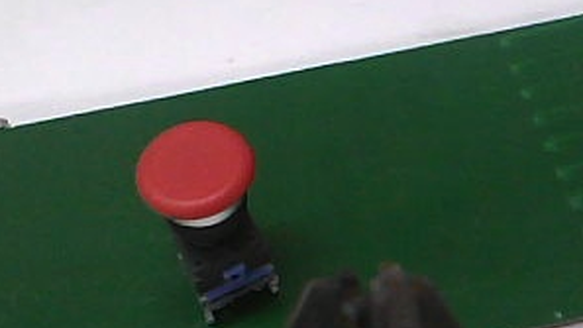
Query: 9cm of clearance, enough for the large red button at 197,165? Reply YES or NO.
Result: YES
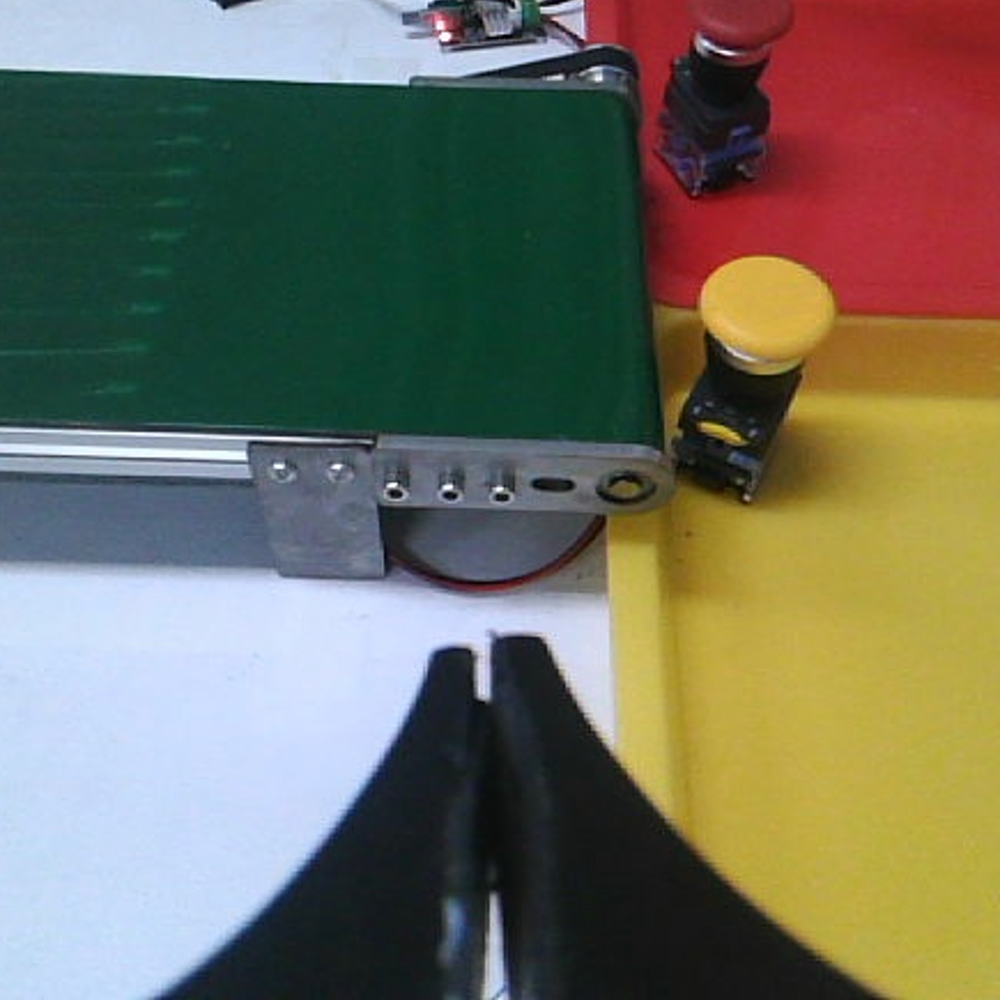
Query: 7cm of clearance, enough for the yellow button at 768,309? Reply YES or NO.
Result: YES
